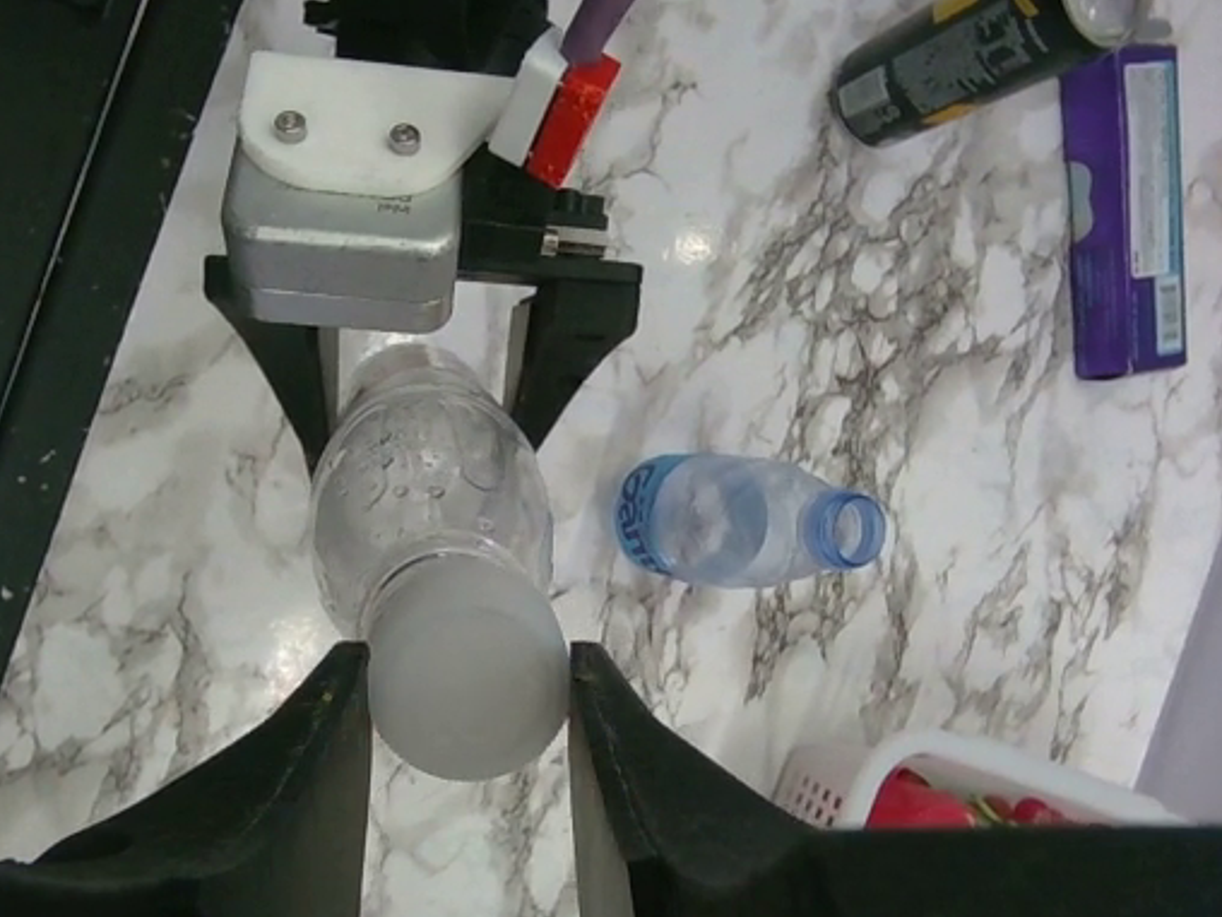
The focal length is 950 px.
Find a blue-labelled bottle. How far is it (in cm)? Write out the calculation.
Pixel: (706, 521)
Edges: (744, 586), (754, 459)
Span in pixels = √((754 - 744)² + (586 - 459)²) = 127 px
True span ≈ 5.5 cm
Depth = focal length · true span / span in pixels = 950 · 5.5 / 127 = 41.1 cm
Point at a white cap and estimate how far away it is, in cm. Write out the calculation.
Pixel: (470, 655)
Edges: (469, 557), (469, 778)
Span in pixels = 778 - 557 = 221 px
True span ≈ 3.4 cm
Depth = focal length · true span / span in pixels = 950 · 3.4 / 221 = 14.6 cm
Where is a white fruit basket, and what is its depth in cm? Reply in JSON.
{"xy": [828, 785], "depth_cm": 49.5}
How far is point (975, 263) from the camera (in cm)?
56.6
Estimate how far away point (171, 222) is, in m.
0.427
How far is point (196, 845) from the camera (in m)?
0.075
